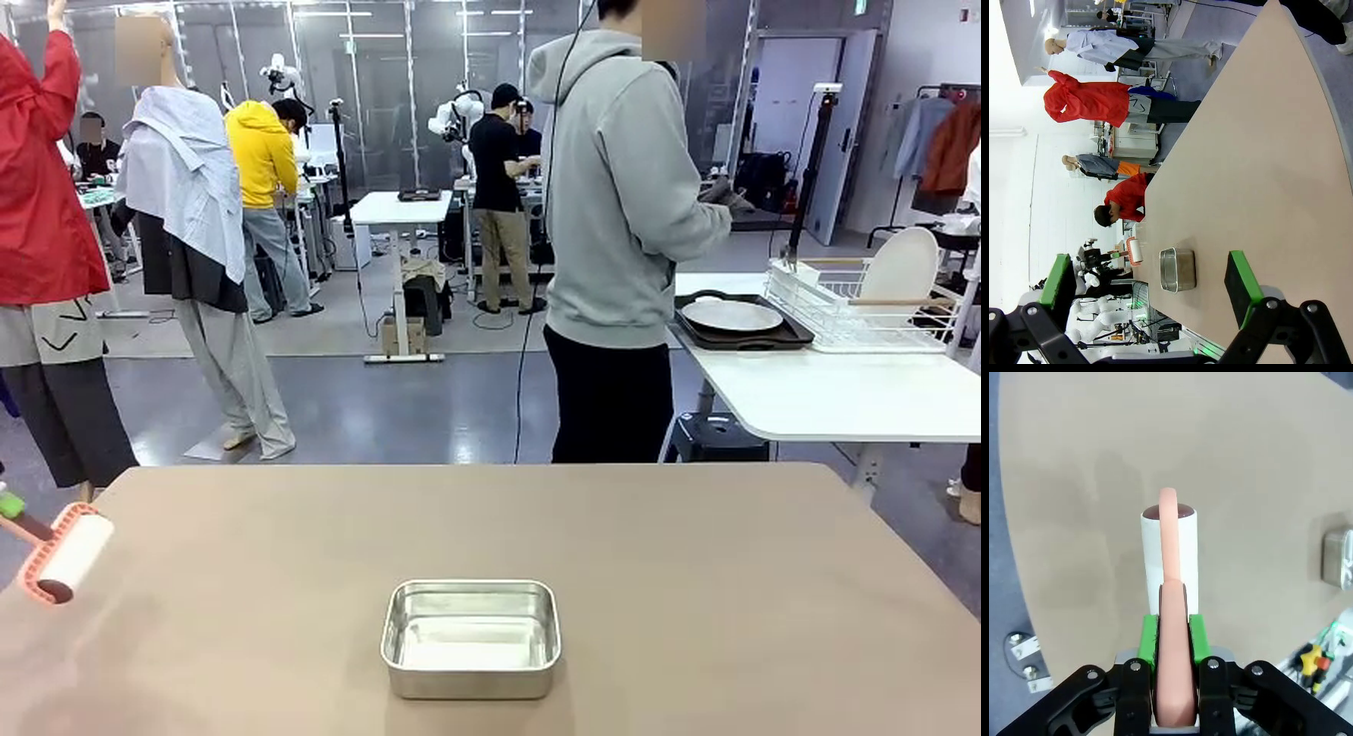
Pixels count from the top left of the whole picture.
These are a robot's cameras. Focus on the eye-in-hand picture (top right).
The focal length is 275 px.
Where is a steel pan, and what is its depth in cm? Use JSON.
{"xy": [1177, 268], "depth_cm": 68.9}
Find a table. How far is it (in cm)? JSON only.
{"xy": [1261, 151], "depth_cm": 44.2}
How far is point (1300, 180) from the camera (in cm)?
34.3
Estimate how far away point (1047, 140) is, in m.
5.155
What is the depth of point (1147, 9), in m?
4.289
